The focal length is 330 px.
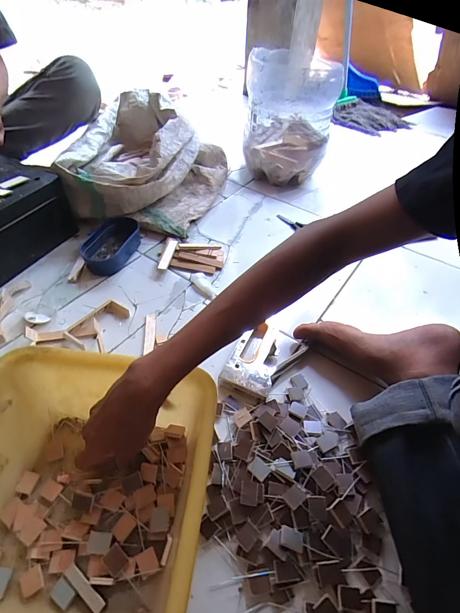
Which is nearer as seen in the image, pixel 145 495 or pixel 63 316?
pixel 145 495

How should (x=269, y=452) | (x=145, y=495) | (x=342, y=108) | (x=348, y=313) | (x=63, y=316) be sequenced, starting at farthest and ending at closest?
(x=342, y=108), (x=348, y=313), (x=63, y=316), (x=269, y=452), (x=145, y=495)

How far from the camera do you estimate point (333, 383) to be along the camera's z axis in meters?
0.53

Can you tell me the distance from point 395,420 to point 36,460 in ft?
1.50

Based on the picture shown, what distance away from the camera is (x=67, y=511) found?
15.18 inches

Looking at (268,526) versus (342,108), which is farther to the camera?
(342,108)

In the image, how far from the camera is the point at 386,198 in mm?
330

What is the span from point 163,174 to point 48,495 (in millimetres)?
623

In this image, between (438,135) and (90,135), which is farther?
(438,135)

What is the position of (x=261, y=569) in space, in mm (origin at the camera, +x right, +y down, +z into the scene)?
(34, 286, 354)

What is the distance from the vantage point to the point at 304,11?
1.26 metres

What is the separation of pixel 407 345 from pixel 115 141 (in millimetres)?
973

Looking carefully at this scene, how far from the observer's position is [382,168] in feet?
4.36

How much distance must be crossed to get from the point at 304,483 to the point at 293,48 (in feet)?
5.05

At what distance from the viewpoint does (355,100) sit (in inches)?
52.75

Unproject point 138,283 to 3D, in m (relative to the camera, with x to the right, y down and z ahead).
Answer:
(-0.185, -0.048, 0.662)

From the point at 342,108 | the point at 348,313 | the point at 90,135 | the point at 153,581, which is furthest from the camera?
the point at 342,108

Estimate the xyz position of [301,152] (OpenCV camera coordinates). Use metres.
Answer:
(0.193, -0.416, 0.882)

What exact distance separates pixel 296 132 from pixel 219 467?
774 mm

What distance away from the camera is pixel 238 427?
0.46 metres

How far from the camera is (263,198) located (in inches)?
35.57

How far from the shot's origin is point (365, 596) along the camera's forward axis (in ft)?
1.14

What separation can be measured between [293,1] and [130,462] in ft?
5.15
